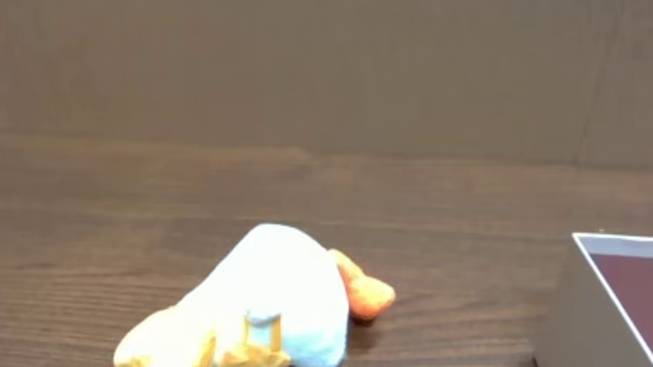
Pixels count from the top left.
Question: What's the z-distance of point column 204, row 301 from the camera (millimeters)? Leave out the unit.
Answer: 302

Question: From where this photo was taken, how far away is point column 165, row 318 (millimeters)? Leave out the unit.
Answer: 289

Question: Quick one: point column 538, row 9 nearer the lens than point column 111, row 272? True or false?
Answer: false

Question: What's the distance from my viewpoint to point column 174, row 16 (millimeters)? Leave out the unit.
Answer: 563

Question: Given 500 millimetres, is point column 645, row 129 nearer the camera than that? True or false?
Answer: false

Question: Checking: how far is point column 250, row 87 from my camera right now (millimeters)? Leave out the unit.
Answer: 592

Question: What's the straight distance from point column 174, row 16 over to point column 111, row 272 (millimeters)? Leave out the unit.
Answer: 286

